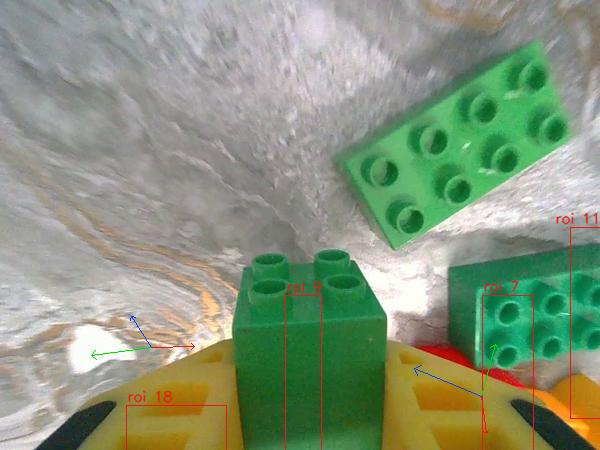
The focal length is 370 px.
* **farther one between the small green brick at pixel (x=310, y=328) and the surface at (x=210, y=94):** the surface at (x=210, y=94)
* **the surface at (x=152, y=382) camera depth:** 7 cm
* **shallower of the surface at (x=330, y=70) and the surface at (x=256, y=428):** the surface at (x=256, y=428)
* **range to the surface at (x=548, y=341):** 13 cm
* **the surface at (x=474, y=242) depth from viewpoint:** 13 cm
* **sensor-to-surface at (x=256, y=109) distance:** 11 cm
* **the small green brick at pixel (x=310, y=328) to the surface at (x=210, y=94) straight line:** 8 cm
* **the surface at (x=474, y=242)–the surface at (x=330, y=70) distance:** 8 cm
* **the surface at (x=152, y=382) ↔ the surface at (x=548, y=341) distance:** 13 cm
